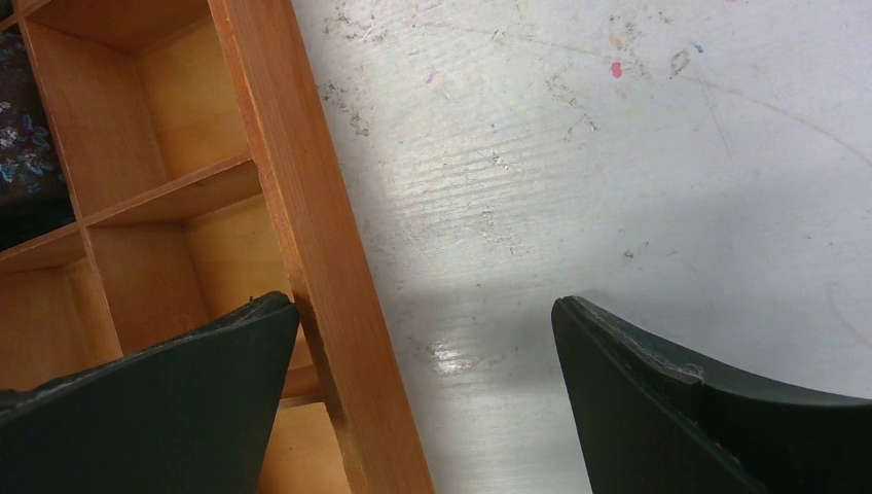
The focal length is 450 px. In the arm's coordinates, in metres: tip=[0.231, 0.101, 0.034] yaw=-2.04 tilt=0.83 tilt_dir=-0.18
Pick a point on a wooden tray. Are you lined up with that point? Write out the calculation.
Wooden tray: pixel (213, 223)
Spot straight below the gripper: (448, 285)
Error right in the image ≈ -0.111 m
Error up in the image ≈ 0.022 m
Image right, in the arm's axes = (cos(yaw), sin(yaw)) = (cos(-2.04), sin(-2.04)) = (-0.452, -0.892)
Image up, in the arm's axes = (-sin(yaw), cos(yaw)) = (0.892, -0.452)
Move = error right * image right + error up * image up = -0.111 * (-0.452, -0.892) + 0.022 * (0.892, -0.452) = (0.070, 0.089) m
Target = tip + move = (0.231, 0.101) + (0.070, 0.089) = (0.301, 0.190) m
Length of the move = sqrt(0.070^2 + 0.089^2) = 0.113 m
Lined up (within 0.02 m)? 0.113 >= 0.02, so no
